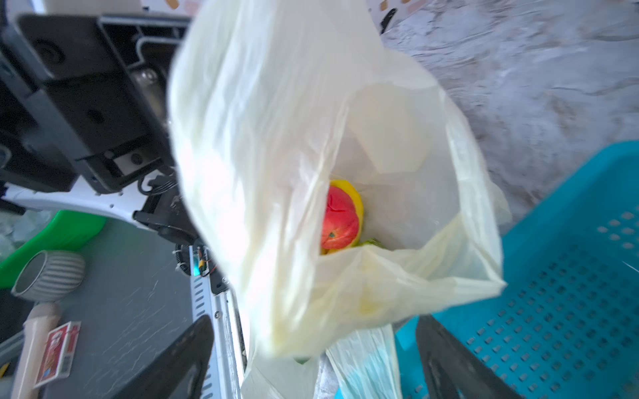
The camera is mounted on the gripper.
Prompt: Along the gripper's axis, how far is the teal perforated basket at <570, 293> ahead of the jaws, in inches?
Response: Along the gripper's pointing direction, the teal perforated basket at <570, 293> lies ahead of the fingertips by 4.1 in.

Prompt: How much lateral travel brings the tool tip in line with the teal perforated basket at <570, 293>, in inches?
Response: The lateral offset of the teal perforated basket at <570, 293> from the gripper fingertips is 10.8 in to the right.

